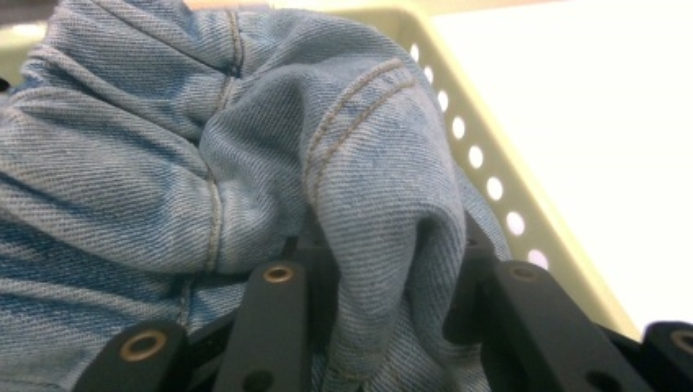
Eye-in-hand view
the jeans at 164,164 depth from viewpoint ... 3.9 inches
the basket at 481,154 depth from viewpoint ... 5.4 inches
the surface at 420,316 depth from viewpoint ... 3.0 inches
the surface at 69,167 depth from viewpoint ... 3.5 inches
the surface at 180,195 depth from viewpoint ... 3.7 inches
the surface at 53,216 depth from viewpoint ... 3.4 inches
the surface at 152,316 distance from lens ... 3.9 inches
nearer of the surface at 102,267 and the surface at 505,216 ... the surface at 102,267
